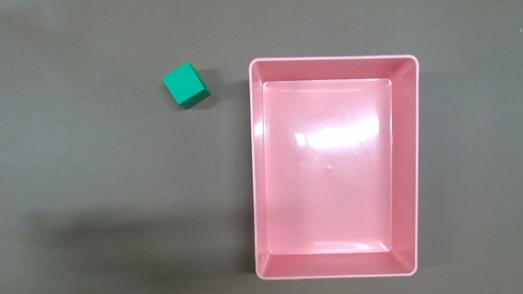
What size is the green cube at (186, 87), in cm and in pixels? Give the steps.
Physical size ≈ 6.0 cm
Edge pixels: (175, 69), (196, 103)
Size in pixels = √((196 − 175)² + (103 − 69)²) = 40 px
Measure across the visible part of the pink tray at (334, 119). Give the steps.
Physical size ≈ 32.4 cm
Edge pixels: (333, 58), (338, 276)
Size in pixels = √((338 − 333)² + (276 − 58)²) = 218 px
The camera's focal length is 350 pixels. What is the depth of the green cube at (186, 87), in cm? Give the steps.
Depth = focal length × physical size ÷ size in pixels = 350 × 6.0 ÷ 40 = 52.5 cm
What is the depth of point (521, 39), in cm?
58.2
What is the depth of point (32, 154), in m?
0.61
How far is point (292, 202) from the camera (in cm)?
61.4
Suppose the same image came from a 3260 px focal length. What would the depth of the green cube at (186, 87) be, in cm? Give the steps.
Depth = focal length × physical size ÷ size in pixels = 3260 × 6.0 ÷ 40 = 489.0 cm
